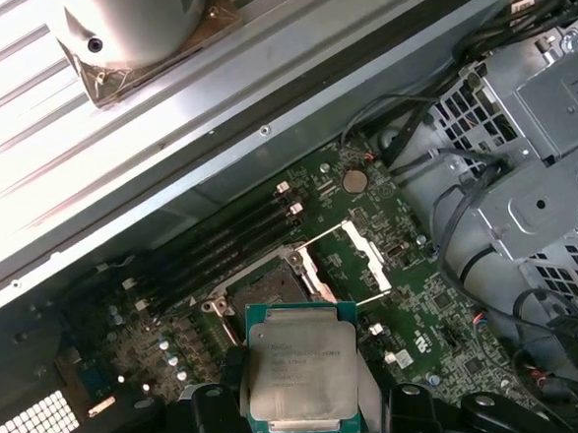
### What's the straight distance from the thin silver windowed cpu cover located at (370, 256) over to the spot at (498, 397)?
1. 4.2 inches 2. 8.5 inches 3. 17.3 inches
2

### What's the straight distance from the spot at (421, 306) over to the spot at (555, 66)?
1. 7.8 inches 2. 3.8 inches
1

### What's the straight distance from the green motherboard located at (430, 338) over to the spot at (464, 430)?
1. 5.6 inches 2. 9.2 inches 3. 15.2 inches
2

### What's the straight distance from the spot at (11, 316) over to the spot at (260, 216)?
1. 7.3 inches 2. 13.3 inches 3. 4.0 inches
1

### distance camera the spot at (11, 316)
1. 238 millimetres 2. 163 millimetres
1

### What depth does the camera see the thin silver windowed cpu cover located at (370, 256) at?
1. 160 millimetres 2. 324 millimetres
2

